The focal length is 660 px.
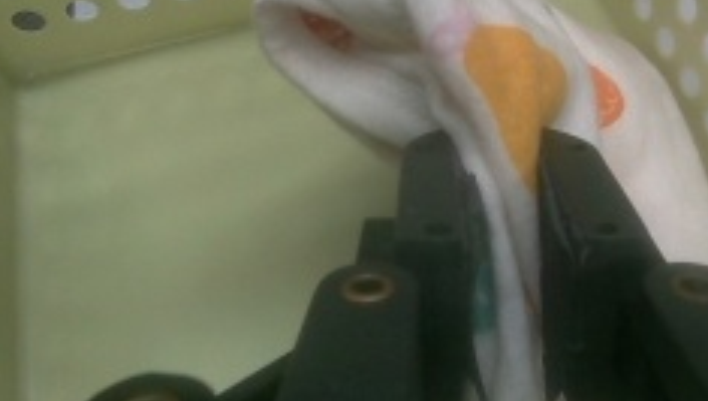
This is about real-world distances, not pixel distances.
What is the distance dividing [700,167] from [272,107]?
0.423 ft

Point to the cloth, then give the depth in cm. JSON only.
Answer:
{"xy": [456, 67], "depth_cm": 9.7}

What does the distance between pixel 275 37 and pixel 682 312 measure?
0.286ft

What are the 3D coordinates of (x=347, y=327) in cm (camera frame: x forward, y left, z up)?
(6.8, 0.0, -1.3)

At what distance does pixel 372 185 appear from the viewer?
0.20 metres

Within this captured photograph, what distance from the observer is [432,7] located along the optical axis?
0.10m

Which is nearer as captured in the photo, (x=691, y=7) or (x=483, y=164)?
(x=483, y=164)

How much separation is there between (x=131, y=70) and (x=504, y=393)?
0.555 feet

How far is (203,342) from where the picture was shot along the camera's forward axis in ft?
0.59

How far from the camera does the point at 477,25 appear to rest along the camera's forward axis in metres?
0.10

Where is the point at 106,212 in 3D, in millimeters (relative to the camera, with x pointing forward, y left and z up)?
(196, 69, -3)

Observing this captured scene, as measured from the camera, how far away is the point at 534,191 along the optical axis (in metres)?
0.09

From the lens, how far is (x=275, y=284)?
18.6 cm

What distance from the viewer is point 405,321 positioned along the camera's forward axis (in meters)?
0.07

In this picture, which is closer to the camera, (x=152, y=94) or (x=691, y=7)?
(x=691, y=7)

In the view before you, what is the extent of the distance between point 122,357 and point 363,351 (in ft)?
0.44

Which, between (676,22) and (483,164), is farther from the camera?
(676,22)

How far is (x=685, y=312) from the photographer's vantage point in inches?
2.55
